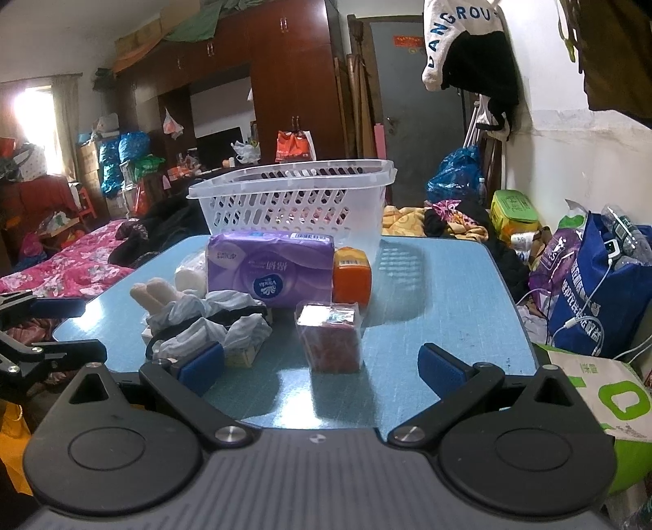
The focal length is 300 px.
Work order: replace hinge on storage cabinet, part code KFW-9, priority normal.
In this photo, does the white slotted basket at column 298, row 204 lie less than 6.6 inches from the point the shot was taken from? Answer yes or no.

no

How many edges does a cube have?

Twelve edges

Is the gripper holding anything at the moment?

No, the gripper is open and isn't holding anything.

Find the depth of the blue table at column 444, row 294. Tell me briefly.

Somewhere near 13.0 inches.

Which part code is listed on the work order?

KFW-9

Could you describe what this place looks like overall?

It is a cluttered, lived-in room with a light blue table in the middle holding a white basket, a purple package and a few other small items. Behind it are a bed with a pink patterned cover, tall dark wooden cabinets and a bright window on the left. Bags and fabric are piled along the right side, and clothes or bags hang on the wall above.

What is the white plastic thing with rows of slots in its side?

It is a plastic basket.

